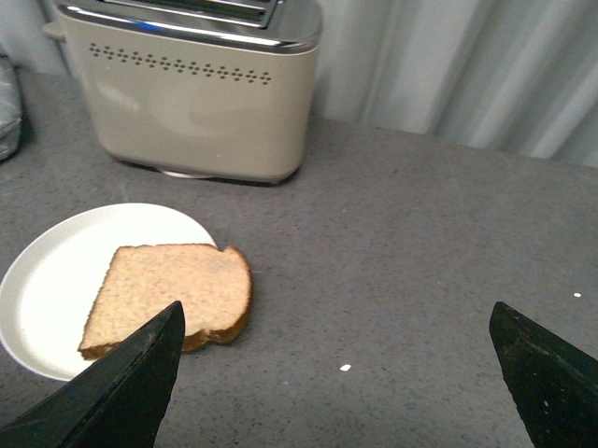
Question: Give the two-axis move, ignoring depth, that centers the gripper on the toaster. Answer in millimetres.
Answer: 106 mm left, then 10 mm up

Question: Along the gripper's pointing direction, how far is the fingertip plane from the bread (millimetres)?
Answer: 190 mm

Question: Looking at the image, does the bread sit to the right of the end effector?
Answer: no

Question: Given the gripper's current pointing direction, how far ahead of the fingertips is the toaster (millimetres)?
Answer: 301 mm

